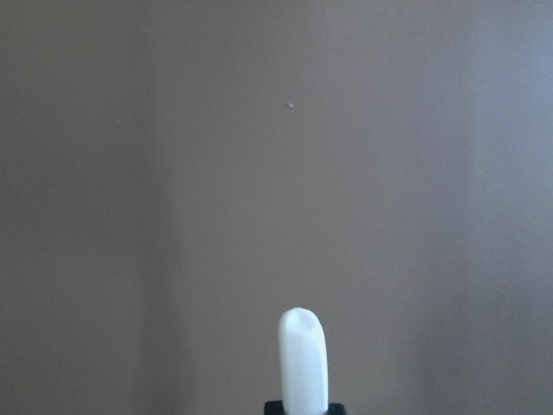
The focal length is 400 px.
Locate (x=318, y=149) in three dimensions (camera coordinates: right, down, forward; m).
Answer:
(0.028, -0.041, 0.271)

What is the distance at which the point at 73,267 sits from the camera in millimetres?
239

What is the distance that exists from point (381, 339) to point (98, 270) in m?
0.191

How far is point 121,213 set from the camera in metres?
0.244

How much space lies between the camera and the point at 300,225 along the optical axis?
0.266 metres

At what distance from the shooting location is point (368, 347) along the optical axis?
0.911 ft

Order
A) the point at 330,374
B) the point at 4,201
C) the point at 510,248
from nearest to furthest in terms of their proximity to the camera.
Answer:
the point at 4,201 → the point at 330,374 → the point at 510,248

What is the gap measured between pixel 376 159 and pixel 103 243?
0.609 feet

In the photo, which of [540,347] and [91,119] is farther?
[540,347]

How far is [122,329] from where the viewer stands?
24.5 centimetres

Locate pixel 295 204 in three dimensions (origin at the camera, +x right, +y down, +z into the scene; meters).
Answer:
(0.012, -0.004, 0.266)

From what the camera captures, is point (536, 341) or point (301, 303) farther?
point (536, 341)

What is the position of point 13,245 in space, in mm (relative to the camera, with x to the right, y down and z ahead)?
(-152, 21, 231)

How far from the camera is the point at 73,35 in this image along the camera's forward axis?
0.778 feet

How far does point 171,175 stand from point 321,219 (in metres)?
0.101

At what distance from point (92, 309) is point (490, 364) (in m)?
0.282

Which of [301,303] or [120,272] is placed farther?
[301,303]

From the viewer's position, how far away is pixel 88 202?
0.788 feet

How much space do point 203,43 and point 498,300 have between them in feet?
0.913

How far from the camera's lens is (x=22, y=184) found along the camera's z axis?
0.232 metres

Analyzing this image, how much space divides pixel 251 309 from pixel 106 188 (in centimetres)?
11.7

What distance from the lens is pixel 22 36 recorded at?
0.231m

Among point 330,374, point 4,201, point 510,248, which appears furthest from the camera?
point 510,248
